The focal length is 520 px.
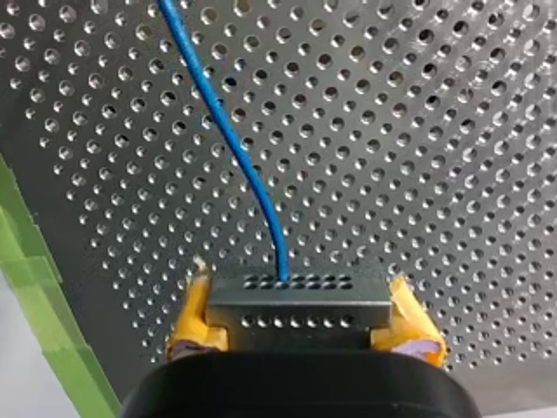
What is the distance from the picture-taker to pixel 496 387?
1.461ft

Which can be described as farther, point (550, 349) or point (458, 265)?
point (550, 349)

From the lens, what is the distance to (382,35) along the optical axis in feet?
1.02

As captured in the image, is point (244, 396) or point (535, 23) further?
point (535, 23)

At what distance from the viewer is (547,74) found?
12.50 inches

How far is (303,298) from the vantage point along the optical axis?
117mm

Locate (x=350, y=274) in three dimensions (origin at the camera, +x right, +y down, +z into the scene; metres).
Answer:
(0.018, 0.016, 0.126)

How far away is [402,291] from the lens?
5.04 inches

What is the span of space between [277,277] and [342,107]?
225 millimetres

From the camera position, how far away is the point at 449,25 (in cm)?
30.7

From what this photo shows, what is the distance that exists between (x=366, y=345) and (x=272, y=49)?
237mm

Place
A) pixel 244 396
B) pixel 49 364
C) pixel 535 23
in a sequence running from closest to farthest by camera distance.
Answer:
pixel 244 396, pixel 535 23, pixel 49 364

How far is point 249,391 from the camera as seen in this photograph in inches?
3.00

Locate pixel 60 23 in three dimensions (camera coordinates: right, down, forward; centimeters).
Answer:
(-12.8, -10.9, 31.5)

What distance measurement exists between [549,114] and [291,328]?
0.28m

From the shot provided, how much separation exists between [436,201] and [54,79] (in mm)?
260

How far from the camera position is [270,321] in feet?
0.38

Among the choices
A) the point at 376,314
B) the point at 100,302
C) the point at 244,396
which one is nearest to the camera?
the point at 244,396

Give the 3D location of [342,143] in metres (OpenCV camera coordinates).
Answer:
(0.042, -0.043, 0.344)

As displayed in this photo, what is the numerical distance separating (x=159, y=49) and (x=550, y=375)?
40.0cm

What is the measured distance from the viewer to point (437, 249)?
0.38m

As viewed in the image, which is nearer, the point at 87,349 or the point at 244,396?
the point at 244,396

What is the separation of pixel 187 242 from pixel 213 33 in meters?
0.15
